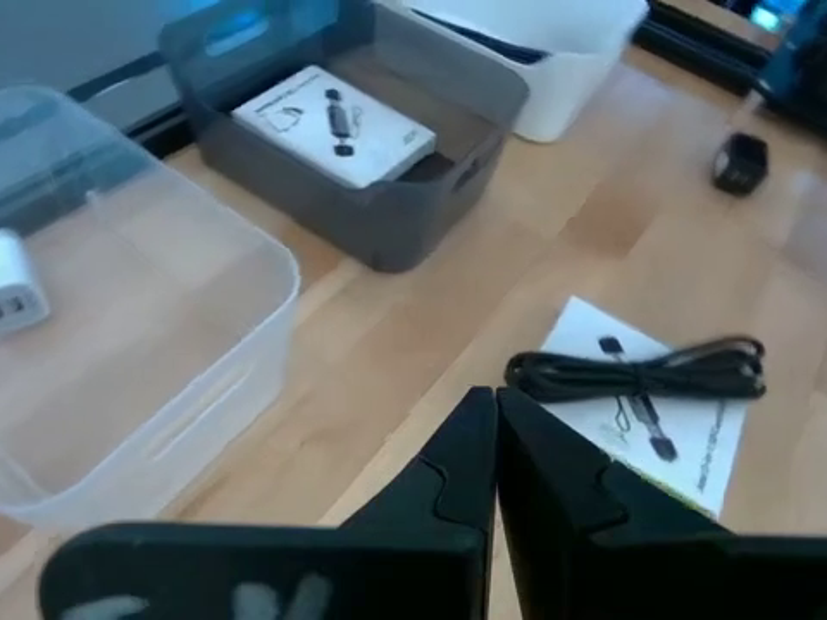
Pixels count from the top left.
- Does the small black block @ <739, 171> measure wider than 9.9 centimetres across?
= nope
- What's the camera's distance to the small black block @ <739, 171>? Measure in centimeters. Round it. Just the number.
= 43
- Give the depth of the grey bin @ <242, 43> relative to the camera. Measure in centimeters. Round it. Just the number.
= 37
